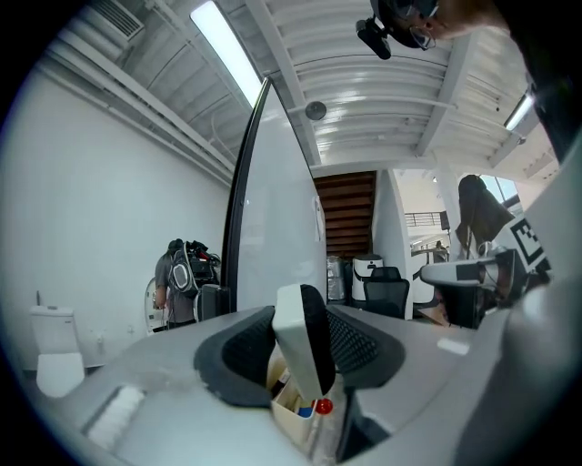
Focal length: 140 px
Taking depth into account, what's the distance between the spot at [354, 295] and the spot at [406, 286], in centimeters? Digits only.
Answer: 127.5
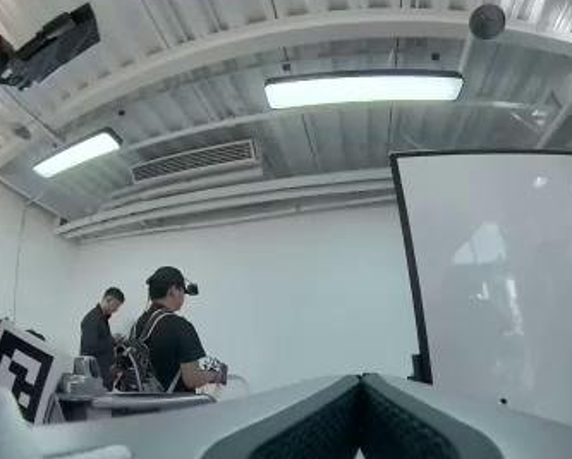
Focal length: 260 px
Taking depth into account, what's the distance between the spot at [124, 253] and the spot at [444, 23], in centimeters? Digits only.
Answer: 406.0
